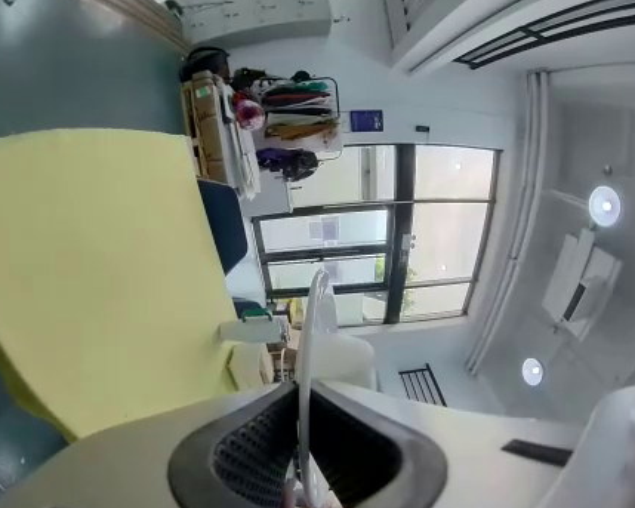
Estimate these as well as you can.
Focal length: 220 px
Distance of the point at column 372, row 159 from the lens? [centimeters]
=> 340.9 centimeters
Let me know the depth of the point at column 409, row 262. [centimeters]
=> 417.3 centimeters
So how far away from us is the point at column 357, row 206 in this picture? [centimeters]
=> 370.2 centimeters
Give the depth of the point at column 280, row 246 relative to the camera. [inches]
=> 155.7 inches
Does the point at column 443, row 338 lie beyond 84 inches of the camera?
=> yes
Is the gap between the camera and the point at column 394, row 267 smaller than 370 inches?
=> yes
